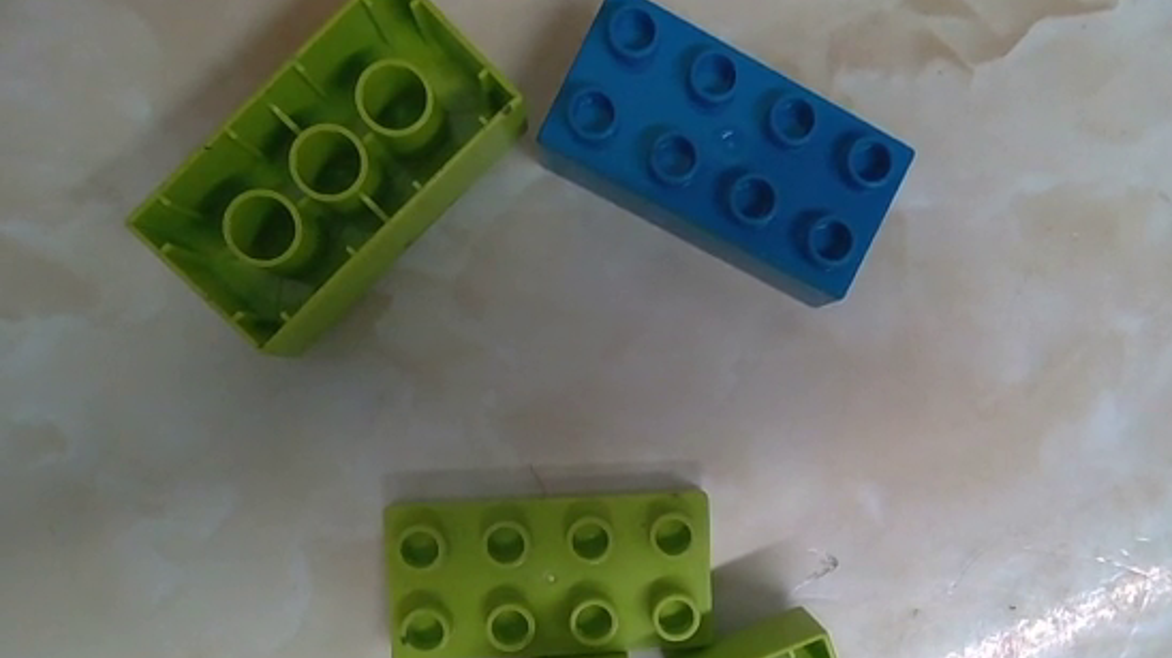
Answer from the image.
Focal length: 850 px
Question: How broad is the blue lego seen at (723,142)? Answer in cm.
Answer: To grasp the blue lego seen at (723,142), the gripper must open about 3 cm.

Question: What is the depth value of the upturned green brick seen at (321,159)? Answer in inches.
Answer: Relative to the camera, the upturned green brick seen at (321,159) sits at a depth of 6 in.

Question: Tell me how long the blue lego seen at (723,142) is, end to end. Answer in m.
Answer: Tip to tip, the blue lego seen at (723,142) measures about 0.06 m.

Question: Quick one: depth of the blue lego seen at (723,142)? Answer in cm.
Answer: Along the camera's viewing axis, the blue lego seen at (723,142) is 15 cm out.

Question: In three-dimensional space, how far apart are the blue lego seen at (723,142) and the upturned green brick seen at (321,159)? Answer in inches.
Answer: Measured in 3D, the distance from the blue lego seen at (723,142) to the upturned green brick seen at (321,159) is 3 in.

